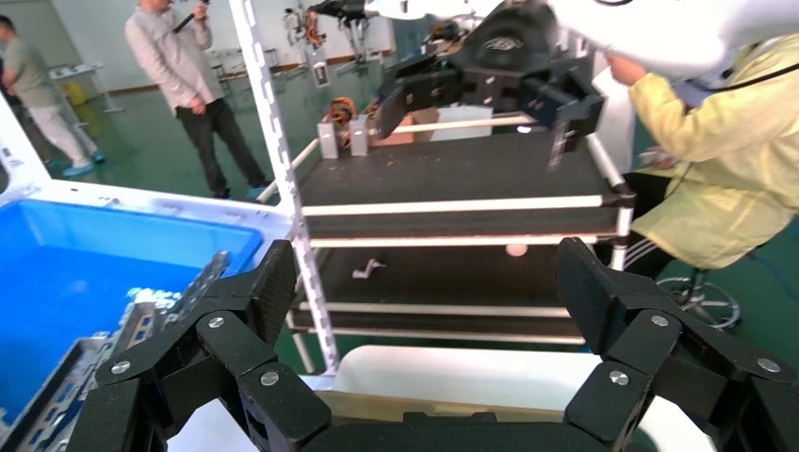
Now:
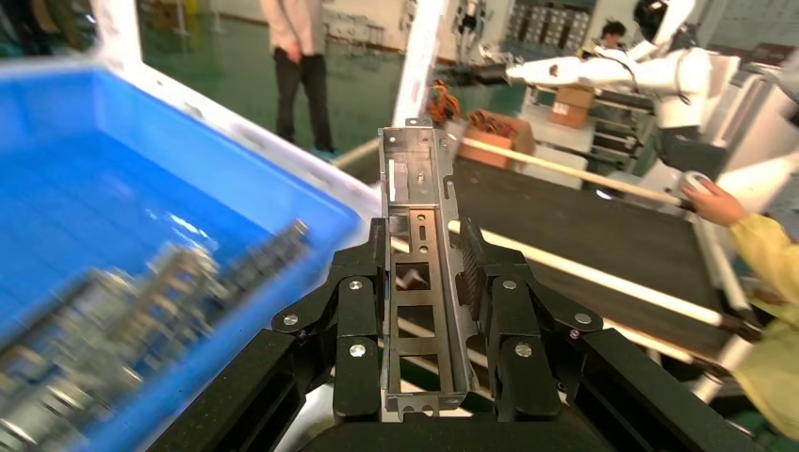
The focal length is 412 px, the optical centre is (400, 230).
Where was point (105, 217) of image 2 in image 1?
[74, 304]
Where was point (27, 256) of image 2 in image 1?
[28, 350]
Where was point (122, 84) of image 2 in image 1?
[42, 203]
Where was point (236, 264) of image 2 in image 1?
[181, 297]
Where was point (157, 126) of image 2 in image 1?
[87, 225]
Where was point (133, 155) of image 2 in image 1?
[77, 254]
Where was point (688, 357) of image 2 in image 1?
[594, 239]
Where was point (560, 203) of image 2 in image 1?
[467, 154]
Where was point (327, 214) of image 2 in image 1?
[237, 239]
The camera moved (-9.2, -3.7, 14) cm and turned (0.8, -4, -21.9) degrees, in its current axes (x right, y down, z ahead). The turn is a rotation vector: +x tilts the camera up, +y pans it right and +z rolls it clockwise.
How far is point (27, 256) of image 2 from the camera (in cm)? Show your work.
Match in image 1: (28, 350)
Lens distortion: small
With the camera's turn undone = (28, 350) rotated by (-0.8, 4, 21.9) degrees = (59, 215)
Shift in y = 215 - 256 = -41 px
Pixels from centre = 215 - 230 = -15 px
Depth = (focal length · move down - pixels from centre · move ahead) / shift = (412 · (-3.7) - (-15) · 14) / (-41) = (-1524.4 - (-210)) / (-41) = -1314.4 / (-41) = 32.1 cm
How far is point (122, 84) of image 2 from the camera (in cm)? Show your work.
Match in image 1: (42, 203)
Lens distortion: small
With the camera's turn undone = (42, 203) rotated by (-0.8, 4, 21.9) degrees = (122, 91)
Shift in y = 91 - 84 = 7 px, too small to triangulate
Depth ≈ 44.5 cm
